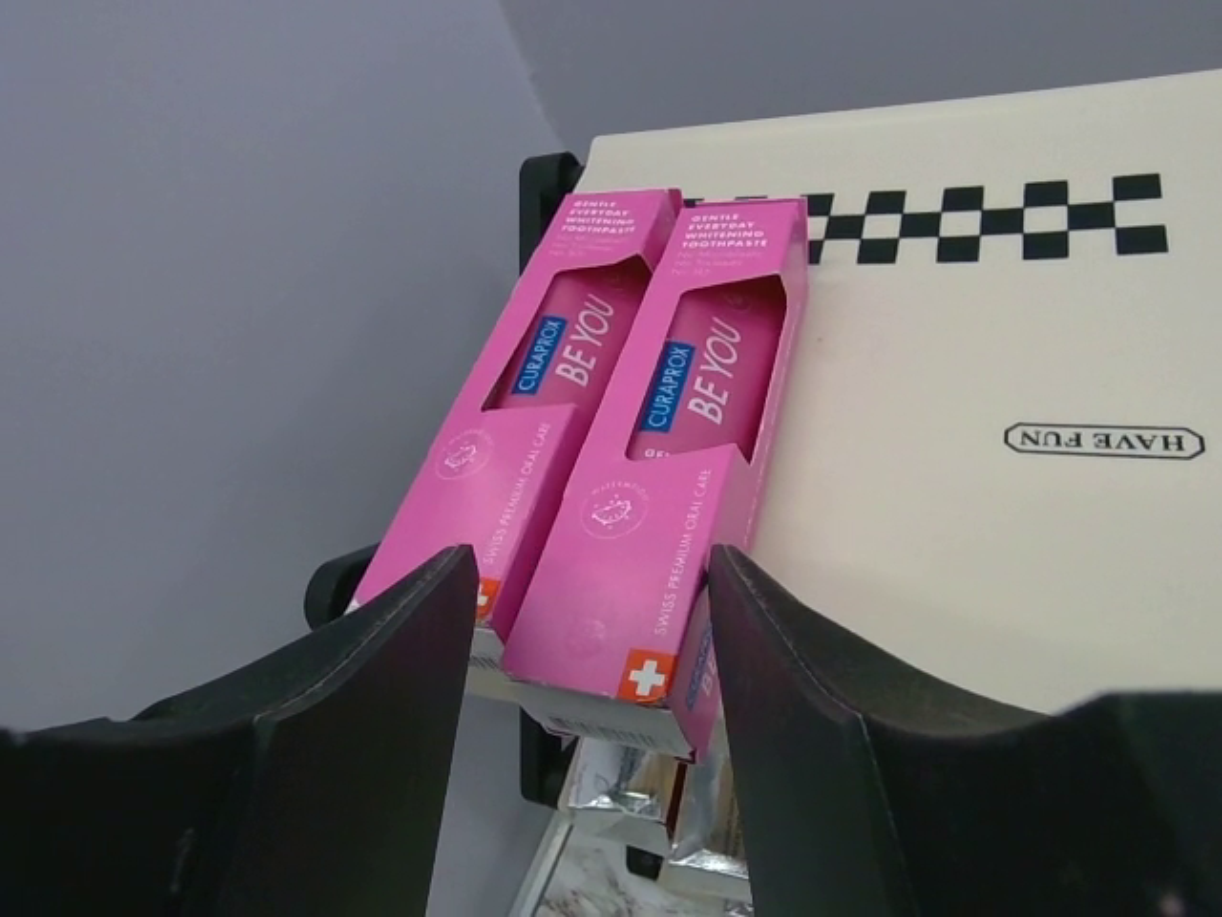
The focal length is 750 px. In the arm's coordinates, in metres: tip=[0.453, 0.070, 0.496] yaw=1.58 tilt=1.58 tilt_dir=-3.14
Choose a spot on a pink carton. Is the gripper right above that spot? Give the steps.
Pink carton: pixel (608, 654)
Where the gripper would land: (593, 579)
Offset right in the picture ≈ 0.004 m
Offset up in the picture ≈ -0.017 m
Picture right, in the arm's axes = (cos(yaw), sin(yaw)) = (cos(1.58), sin(1.58)) = (-0.009, 1.000)
Picture up, in the arm's axes = (-sin(yaw), cos(yaw)) = (-1.000, -0.009)
Move = offset right * picture right + offset up * picture up = 0.004 * (-0.009, 1.000) + (-0.017) * (-1.000, -0.009) = (0.017, 0.004) m
Goal = tip + move = (0.453, 0.070) + (0.017, 0.004) = (0.470, 0.074) m
Distance to move = sqrt(0.017^2 + 0.004^2) = 0.017 m
Lined up (within 0.02 m)? 0.017 < 0.02, so yes
